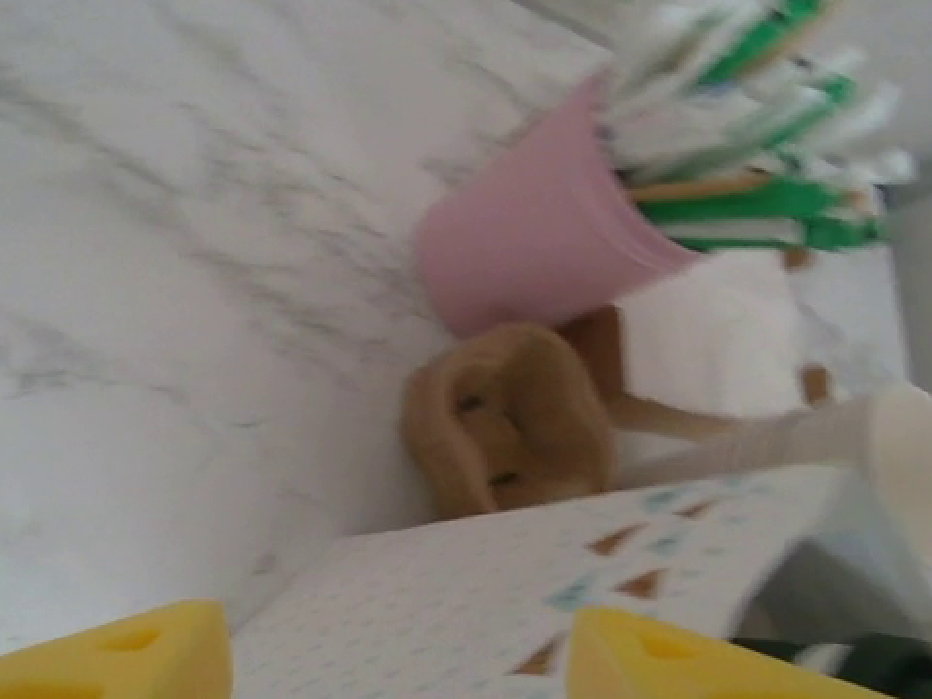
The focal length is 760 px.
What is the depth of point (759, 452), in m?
0.377
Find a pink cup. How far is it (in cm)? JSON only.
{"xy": [542, 239], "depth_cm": 38.2}
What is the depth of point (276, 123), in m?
0.443
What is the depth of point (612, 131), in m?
0.333
